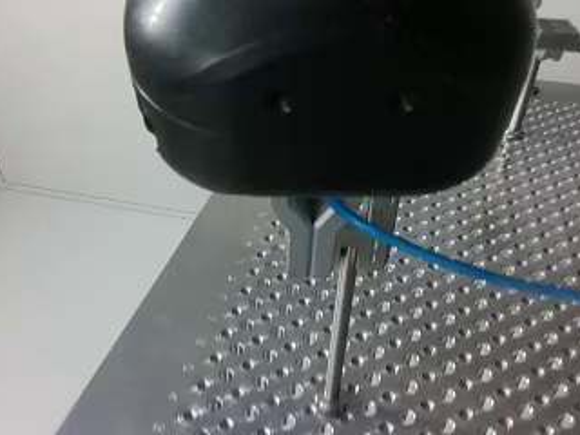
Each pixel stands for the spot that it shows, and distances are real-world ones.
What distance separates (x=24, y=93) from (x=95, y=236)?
0.416 meters

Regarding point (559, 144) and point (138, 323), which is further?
point (559, 144)

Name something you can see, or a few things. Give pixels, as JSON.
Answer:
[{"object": "blue cable", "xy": [475, 270]}]

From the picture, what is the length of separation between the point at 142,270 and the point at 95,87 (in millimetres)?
475

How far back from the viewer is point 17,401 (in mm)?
1075

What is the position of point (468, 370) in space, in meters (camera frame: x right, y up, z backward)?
(0.103, -0.088, -0.321)

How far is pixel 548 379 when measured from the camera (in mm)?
318

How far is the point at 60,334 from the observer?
121.2 cm

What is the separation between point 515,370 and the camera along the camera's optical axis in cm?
32.3

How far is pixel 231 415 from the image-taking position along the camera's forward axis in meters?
0.290

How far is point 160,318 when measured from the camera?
345mm

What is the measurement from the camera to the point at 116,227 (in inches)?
60.13

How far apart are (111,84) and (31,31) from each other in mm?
219

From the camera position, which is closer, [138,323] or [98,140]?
[138,323]

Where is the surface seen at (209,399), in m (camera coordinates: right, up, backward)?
(-0.044, -0.099, -0.298)

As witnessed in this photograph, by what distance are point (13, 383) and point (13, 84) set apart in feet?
2.535

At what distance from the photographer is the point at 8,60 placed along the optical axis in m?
1.383

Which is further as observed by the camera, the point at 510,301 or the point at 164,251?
the point at 164,251
